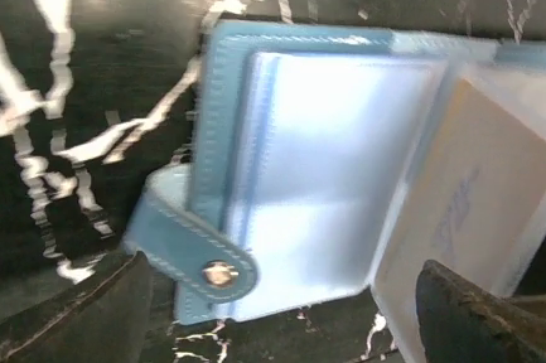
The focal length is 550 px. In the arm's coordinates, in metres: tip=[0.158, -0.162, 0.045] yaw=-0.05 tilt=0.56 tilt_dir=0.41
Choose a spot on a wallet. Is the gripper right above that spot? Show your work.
Wallet: pixel (392, 144)
Where the gripper would land: (243, 220)
Offset right in the picture: about 0.053 m
Offset up in the picture: about 0.012 m
Picture right, in the arm's axes = (cos(yaw), sin(yaw)) = (cos(-0.05), sin(-0.05)) = (0.999, -0.050)
Picture up, in the arm's axes = (-sin(yaw), cos(yaw)) = (0.050, 0.999)
Move = offset right * picture right + offset up * picture up = 0.053 * (0.999, -0.050) + 0.012 * (0.050, 0.999) = (0.054, 0.009) m
Goal = tip + move = (0.158, -0.162) + (0.054, 0.009) = (0.212, -0.153) m
Length of the move = sqrt(0.054^2 + 0.009^2) = 0.055 m
Lined up (within 0.02 m)? 0.055 >= 0.02, so no
